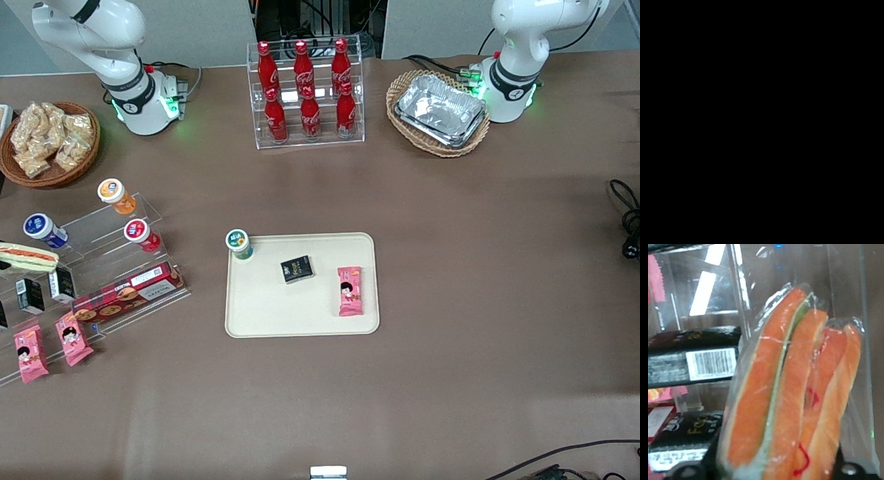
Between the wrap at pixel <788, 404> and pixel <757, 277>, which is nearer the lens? wrap at pixel <788, 404>
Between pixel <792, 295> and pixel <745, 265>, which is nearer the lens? pixel <792, 295>
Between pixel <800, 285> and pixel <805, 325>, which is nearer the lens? pixel <805, 325>
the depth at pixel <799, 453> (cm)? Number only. 12.6
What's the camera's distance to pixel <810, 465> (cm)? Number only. 12.3
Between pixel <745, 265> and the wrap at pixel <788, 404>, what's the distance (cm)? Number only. 23.5
